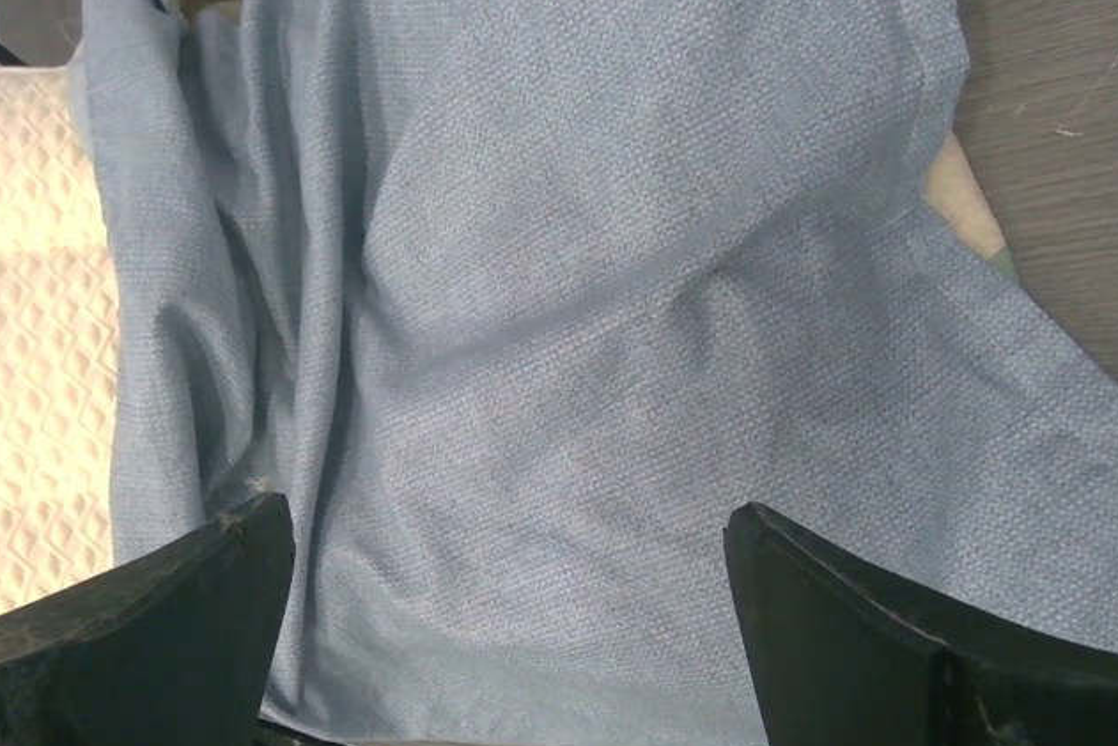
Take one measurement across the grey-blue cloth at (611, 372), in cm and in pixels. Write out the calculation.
Actual span: about 37.1 cm
Edges: (119, 372), (1101, 372)
Span in pixels = 1101 - 119 = 982 px
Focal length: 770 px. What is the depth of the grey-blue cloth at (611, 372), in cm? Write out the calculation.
Distance = focal length * actual span / span in pixels = 770 * 37.1 / 982 = 29.1 cm
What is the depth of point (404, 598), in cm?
33.6
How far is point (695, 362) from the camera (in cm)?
26.5
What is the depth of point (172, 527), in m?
0.331
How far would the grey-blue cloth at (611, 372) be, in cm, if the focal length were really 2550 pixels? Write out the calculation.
Distance = focal length * actual span / span in pixels = 2550 * 37.1 / 982 = 96.3 cm
